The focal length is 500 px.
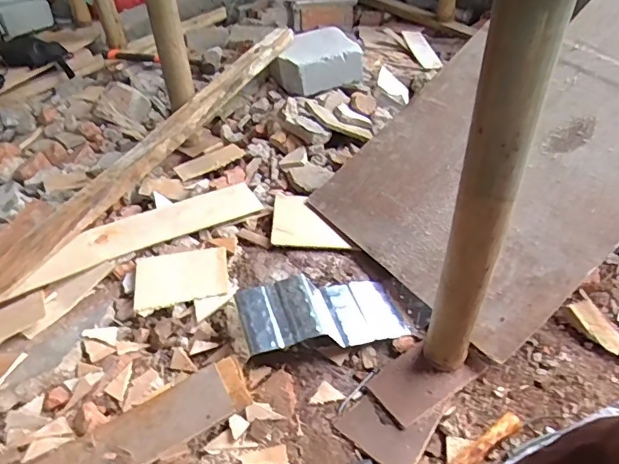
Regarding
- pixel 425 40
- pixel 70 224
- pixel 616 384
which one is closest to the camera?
pixel 616 384

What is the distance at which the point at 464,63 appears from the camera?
1.09 m

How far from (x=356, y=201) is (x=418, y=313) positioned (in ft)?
0.89

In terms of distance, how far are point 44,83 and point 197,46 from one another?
0.54 meters

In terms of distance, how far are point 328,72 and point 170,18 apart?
456 mm

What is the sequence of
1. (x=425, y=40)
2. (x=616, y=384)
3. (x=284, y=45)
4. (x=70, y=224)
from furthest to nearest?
(x=425, y=40) → (x=284, y=45) → (x=70, y=224) → (x=616, y=384)

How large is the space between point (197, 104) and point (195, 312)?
1.894 ft

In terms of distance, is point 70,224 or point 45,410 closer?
point 45,410

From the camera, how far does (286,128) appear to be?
124.2 centimetres

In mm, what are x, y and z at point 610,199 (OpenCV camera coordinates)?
(519, -56, 859)

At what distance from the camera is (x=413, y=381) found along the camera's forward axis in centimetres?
81.2

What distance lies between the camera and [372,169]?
3.473 feet

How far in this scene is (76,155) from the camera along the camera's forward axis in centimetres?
129.3

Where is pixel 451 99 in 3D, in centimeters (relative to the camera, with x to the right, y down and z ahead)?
(30.7, -28.7, 107.9)

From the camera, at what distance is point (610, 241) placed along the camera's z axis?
2.693ft

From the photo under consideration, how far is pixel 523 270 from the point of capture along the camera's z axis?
2.815ft

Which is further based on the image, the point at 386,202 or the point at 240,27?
the point at 240,27

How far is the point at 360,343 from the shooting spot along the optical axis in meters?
0.86

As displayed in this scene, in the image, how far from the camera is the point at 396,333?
2.893 ft

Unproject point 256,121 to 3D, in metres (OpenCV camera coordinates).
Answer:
(-0.147, -0.308, 1.389)

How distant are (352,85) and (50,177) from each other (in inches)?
32.82

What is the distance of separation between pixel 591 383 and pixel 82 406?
0.82m
